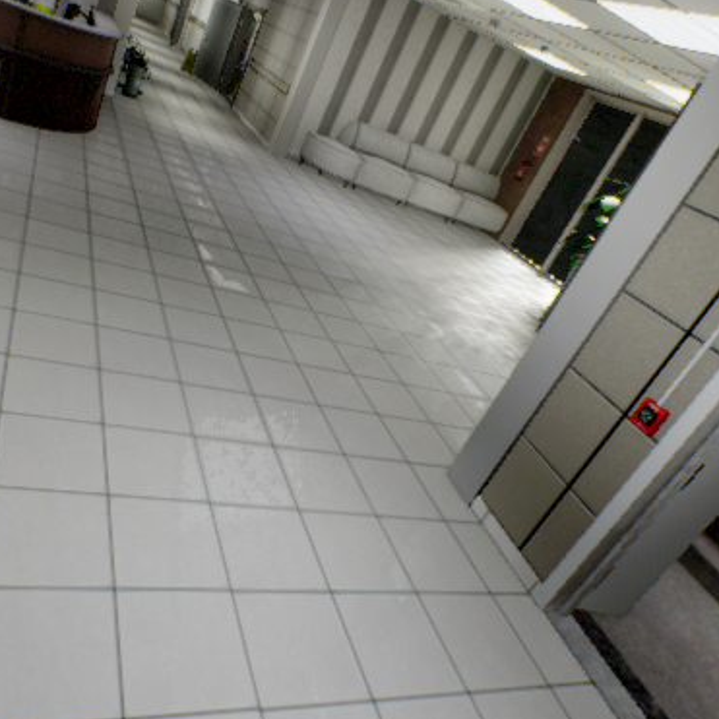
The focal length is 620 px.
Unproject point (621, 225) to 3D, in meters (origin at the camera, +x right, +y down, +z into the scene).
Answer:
(1.38, -0.73, 3.50)

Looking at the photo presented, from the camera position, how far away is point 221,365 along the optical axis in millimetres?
4159

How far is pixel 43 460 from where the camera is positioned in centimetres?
274

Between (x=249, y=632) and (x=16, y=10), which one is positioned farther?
(x=16, y=10)

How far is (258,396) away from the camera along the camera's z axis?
4046 mm

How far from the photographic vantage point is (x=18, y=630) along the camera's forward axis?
6.80 ft

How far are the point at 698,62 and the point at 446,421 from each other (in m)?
4.35

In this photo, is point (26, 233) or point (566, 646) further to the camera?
point (26, 233)

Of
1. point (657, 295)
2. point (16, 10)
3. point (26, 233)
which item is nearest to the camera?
point (657, 295)

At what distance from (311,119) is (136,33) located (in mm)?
11625

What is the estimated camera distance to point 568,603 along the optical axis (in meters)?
3.58

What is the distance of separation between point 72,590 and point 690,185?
3.34 metres

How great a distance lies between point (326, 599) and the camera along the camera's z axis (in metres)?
2.88

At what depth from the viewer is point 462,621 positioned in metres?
3.19

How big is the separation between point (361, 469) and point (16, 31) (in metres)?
5.88

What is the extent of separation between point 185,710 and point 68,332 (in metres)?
2.37

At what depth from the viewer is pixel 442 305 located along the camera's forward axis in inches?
301

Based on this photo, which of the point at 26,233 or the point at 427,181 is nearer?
the point at 26,233

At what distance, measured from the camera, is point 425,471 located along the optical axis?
4.21 metres

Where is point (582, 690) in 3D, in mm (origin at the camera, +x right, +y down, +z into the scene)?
(1033, 1570, 3189)

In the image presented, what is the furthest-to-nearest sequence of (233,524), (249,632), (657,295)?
(657,295) > (233,524) > (249,632)

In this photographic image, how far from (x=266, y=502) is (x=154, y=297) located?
208 cm

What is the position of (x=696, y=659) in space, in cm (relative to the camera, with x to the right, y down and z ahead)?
(187, 168, 385)
